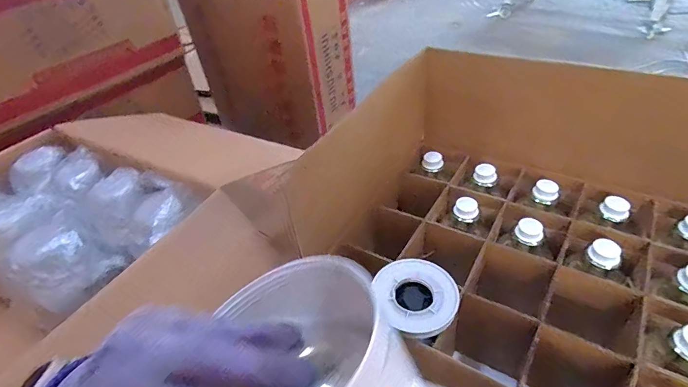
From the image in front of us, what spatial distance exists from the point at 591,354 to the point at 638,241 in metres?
0.23

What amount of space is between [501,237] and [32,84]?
3.446 ft

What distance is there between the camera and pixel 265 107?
1.45 meters

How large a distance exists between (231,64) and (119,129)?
57.9 cm

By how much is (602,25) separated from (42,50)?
2.45 metres

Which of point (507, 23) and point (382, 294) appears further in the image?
point (507, 23)

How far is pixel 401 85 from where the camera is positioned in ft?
2.03

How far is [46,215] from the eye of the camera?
64.3 cm

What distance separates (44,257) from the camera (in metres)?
0.57

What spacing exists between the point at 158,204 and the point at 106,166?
215 mm

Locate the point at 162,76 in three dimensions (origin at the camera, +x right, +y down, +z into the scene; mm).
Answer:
(-518, -334, 1097)

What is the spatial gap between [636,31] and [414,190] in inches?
77.19

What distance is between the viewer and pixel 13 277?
1.884 ft

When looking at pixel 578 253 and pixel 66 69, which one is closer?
pixel 578 253

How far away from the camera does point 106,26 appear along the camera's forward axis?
985 millimetres

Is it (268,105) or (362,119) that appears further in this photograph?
(268,105)

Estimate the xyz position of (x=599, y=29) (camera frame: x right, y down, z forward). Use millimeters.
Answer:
(1380, -887, 2075)

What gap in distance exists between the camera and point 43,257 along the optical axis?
22.37 inches

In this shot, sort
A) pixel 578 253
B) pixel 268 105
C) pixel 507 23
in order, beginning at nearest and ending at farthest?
pixel 578 253 < pixel 268 105 < pixel 507 23

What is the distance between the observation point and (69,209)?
0.66 m

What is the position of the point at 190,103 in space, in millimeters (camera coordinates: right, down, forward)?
(-495, -290, 1242)

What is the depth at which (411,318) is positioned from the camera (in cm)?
54.8

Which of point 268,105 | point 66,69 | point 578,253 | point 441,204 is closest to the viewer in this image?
point 578,253
